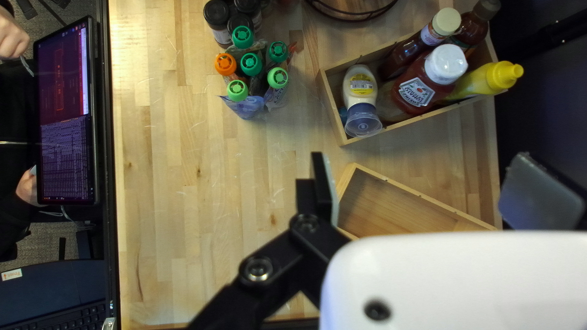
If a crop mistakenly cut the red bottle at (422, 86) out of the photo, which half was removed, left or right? right
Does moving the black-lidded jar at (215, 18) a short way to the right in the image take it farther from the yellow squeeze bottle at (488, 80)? no
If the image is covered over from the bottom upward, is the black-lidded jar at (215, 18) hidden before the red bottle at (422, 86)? no
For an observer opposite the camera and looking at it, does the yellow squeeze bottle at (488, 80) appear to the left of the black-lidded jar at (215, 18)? yes
